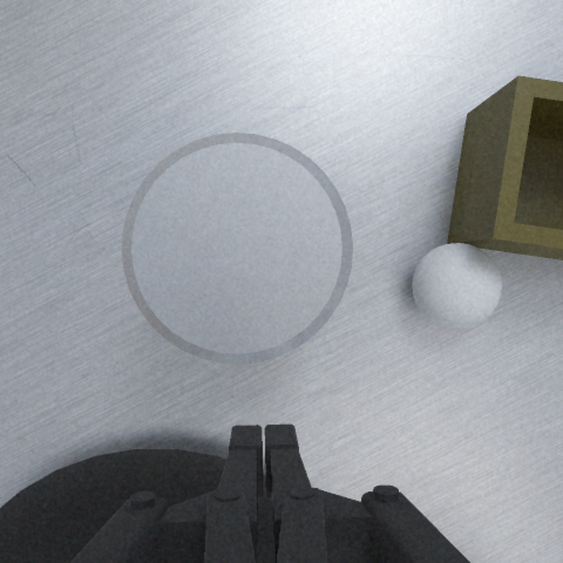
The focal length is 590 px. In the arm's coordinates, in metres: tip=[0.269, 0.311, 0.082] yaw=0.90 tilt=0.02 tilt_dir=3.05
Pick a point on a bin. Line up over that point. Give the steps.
Bin: at (558, 177)
Where the gripper would land: (265, 360)
Gap right in the picture: about 0.147 m
Gap up in the picture: about 0.087 m
Picture right, in the arm's axes = (cos(yaw), sin(yaw)) = (cos(0.90), sin(0.90)) = (0.622, 0.783)
Picture up, in the arm's axes = (-sin(yaw), cos(yaw)) = (-0.783, 0.622)
Move = gap right * picture right + gap up * picture up = 0.147 * (0.622, 0.783) + 0.087 * (-0.783, 0.622) = (0.023, 0.169) m
New position = tip + move = (0.269, 0.311) + (0.023, 0.169) = (0.292, 0.480) m
Length of the move = sqrt(0.023^2 + 0.169^2) = 0.171 m
Lined up before moving (within 0.02 m)? 0.171 >= 0.02, so no
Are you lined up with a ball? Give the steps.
Ball: at (456, 285)
Where the gripper would land: (265, 360)
Gap right in the picture: about 0.084 m
Gap up in the picture: about 0.037 m
Picture right, in the arm's axes = (cos(yaw), sin(yaw)) = (cos(0.90), sin(0.90)) = (0.622, 0.783)
Picture up, in the arm's axes = (-sin(yaw), cos(yaw)) = (-0.783, 0.622)
Move = gap right * picture right + gap up * picture up = 0.084 * (0.622, 0.783) + 0.037 * (-0.783, 0.622) = (0.023, 0.089) m
New position = tip + move = (0.269, 0.311) + (0.023, 0.089) = (0.292, 0.400) m
Length of the move = sqrt(0.023^2 + 0.089^2) = 0.092 m
Lined up (within 0.02 m)? 0.092 >= 0.02, so no
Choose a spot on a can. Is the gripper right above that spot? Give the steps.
Can: at (237, 248)
Where the gripper would land: (265, 360)
Gap right in the picture: about -0.007 m
Gap up in the picture: about 0.053 m
Picture right, in the arm's axes = (cos(yaw), sin(yaw)) = (cos(0.90), sin(0.90)) = (0.622, 0.783)
Picture up, in the arm's axes = (-sin(yaw), cos(yaw)) = (-0.783, 0.622)
Move = gap right * picture right + gap up * picture up = -0.007 * (0.622, 0.783) + 0.053 * (-0.783, 0.622) = (-0.046, 0.027) m
New position = tip + move = (0.269, 0.311) + (-0.046, 0.027) = (0.223, 0.338) m
Length of the move = sqrt((-0.046)^2 + 0.027^2) = 0.053 m
Lined up (within 0.02 m)? 0.053 >= 0.02, so no
